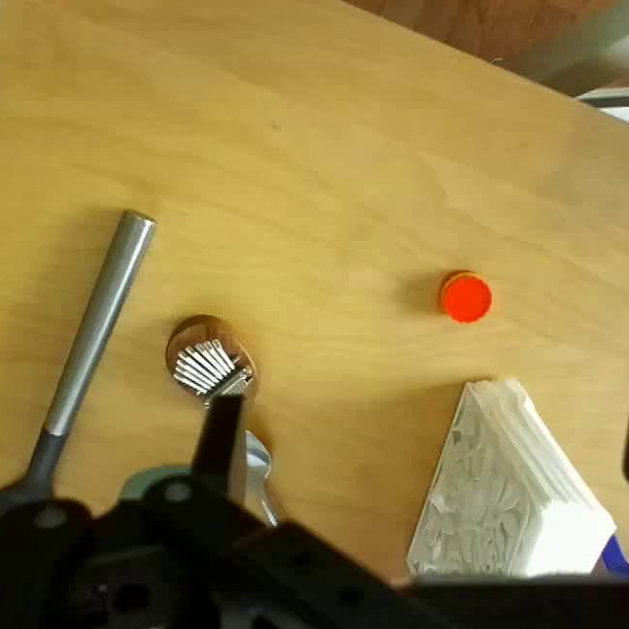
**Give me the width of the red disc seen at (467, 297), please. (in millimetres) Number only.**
37

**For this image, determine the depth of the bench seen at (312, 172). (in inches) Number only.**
18.0

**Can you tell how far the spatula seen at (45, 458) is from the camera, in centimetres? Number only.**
49.5

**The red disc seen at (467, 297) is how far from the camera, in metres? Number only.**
0.476

